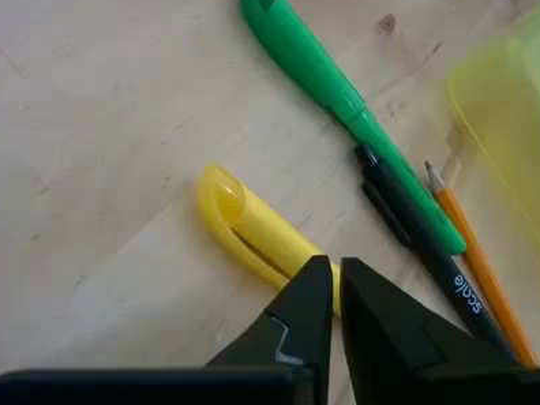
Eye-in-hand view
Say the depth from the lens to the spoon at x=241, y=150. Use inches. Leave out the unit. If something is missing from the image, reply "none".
none
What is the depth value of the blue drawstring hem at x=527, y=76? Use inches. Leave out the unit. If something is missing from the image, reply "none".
none
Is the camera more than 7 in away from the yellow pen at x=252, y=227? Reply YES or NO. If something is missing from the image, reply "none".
NO
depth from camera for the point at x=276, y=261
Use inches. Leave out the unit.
5.0
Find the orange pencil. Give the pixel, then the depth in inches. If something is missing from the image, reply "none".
x=483, y=276, 7.5 in
